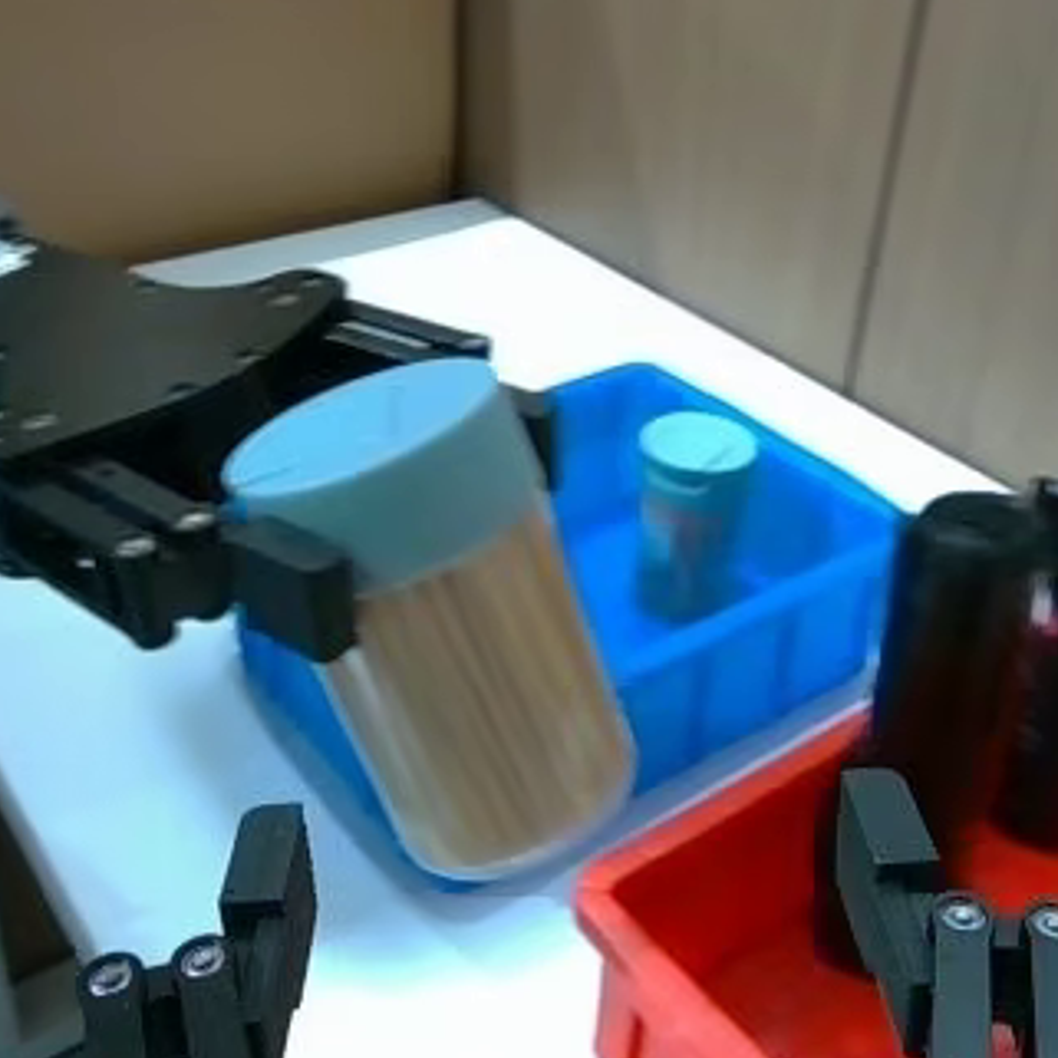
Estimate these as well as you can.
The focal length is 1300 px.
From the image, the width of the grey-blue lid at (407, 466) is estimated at 41 millimetres.
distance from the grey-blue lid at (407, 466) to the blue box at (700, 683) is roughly 291 millimetres
